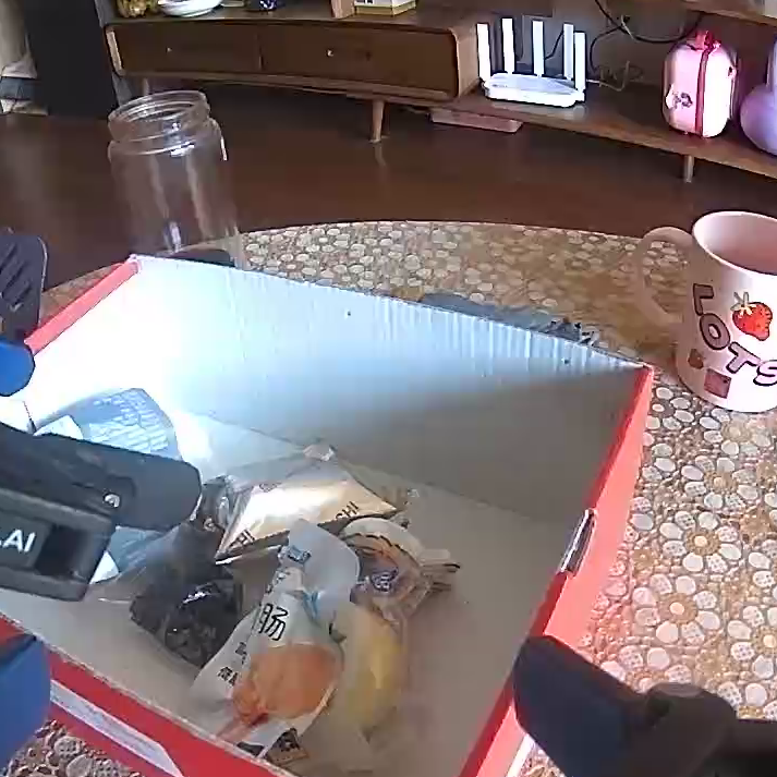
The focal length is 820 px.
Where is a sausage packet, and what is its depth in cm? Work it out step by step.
Position in the image: (269, 678)
Endpoints: (244, 618), (341, 672)
Apparent size = sqrt((341 - 244)^2 + (672 - 618)^2) = 111 px
Physical size: about 4.2 cm
Distance = focal length * physical size / apparent size = 820 * 4.2 / 111 = 31.0 cm
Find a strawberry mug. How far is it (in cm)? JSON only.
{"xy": [753, 275], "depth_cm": 36.6}
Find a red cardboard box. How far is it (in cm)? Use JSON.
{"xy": [511, 433], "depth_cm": 35.9}
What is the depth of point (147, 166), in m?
0.415
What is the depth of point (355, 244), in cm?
61.5
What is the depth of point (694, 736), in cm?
7.7
